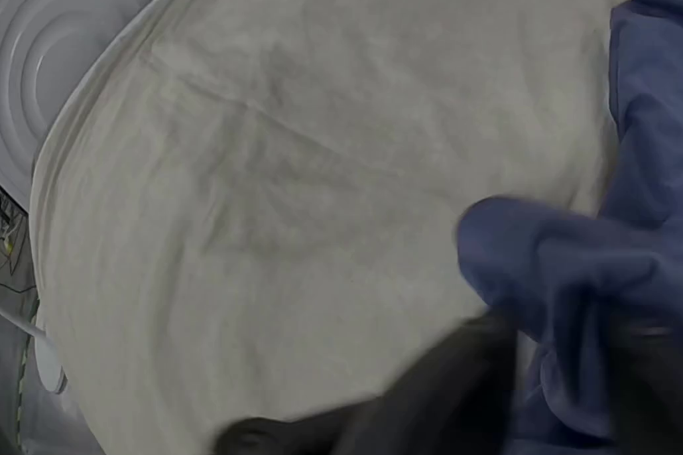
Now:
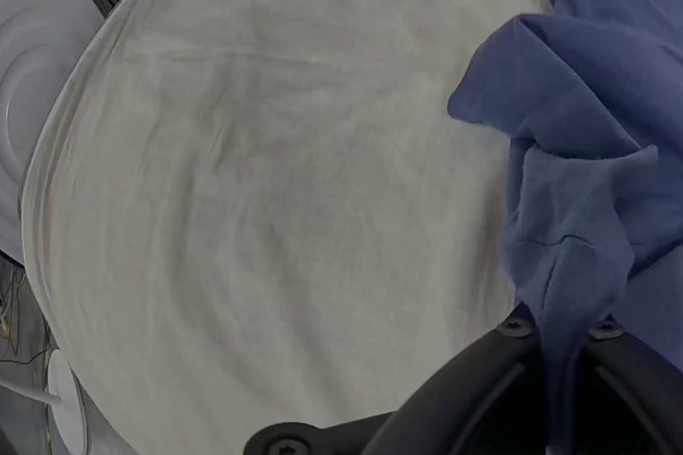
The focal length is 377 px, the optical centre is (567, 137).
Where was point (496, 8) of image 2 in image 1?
[547, 122]
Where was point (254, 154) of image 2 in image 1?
[245, 248]
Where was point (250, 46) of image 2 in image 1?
[263, 101]
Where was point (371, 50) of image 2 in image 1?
[388, 150]
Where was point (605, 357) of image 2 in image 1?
on the gripper
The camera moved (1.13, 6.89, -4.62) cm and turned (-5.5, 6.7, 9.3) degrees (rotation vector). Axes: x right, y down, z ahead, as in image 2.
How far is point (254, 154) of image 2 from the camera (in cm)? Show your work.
In image 1: (245, 248)
Lens distortion: too large to triangulate
Estimated depth ≈ 19.0 cm
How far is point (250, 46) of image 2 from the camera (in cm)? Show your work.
In image 1: (263, 101)
Lens distortion: too large to triangulate
Estimated depth ≈ 24.0 cm
